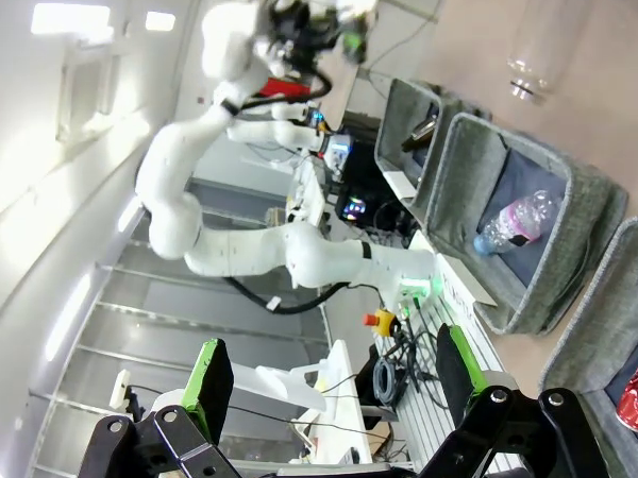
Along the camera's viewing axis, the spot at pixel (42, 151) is 216.1 cm out.
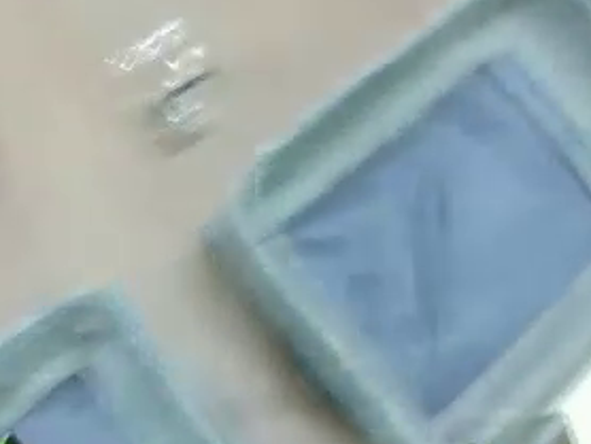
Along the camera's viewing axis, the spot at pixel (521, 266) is 51.9 cm out.
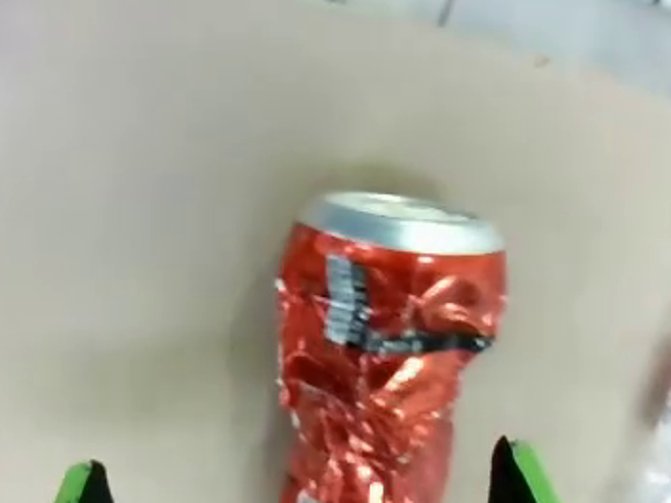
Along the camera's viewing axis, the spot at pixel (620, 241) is 22.2 cm out.
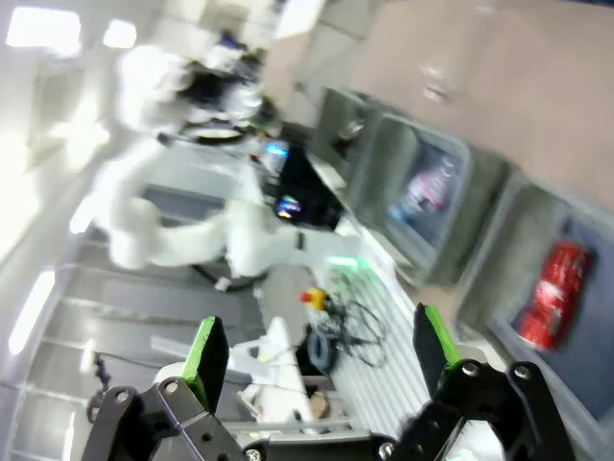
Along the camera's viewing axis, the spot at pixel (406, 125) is 65.0 cm out.
